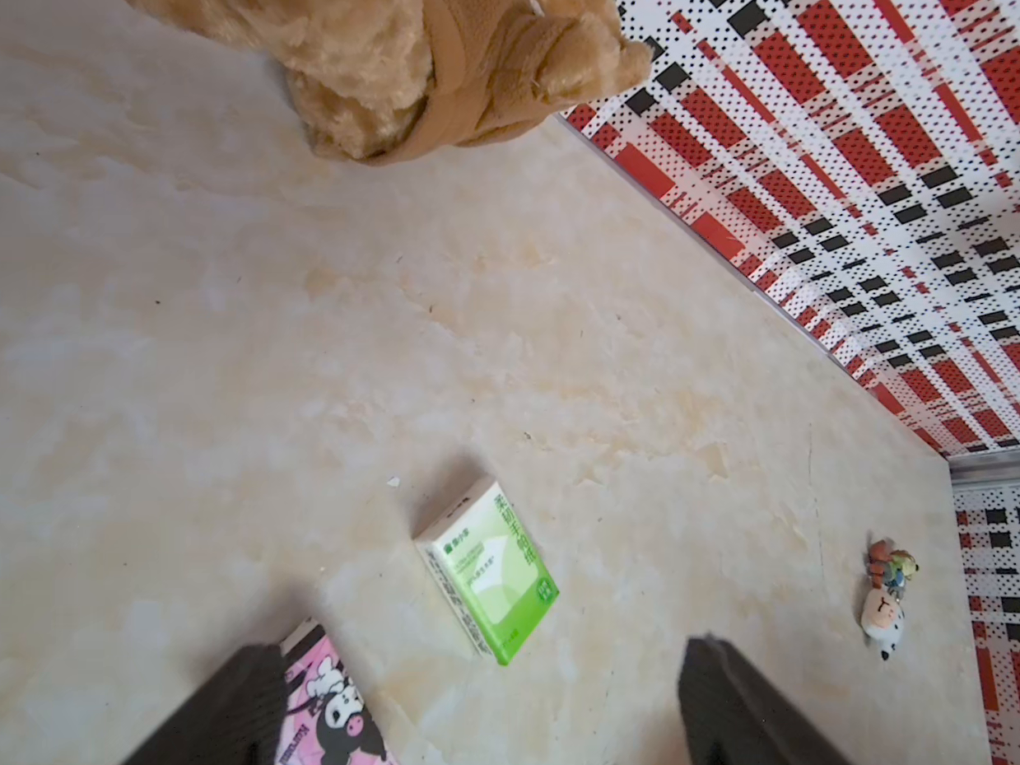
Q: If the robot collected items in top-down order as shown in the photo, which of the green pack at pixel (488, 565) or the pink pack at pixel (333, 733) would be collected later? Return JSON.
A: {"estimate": "the pink pack"}
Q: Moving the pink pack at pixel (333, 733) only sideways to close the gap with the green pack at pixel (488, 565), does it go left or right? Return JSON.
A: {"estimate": "right"}
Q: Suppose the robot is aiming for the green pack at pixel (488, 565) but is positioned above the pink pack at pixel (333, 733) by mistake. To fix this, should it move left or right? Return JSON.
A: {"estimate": "right"}
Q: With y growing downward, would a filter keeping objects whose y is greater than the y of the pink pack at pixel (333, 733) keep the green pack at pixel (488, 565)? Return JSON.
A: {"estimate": "no"}
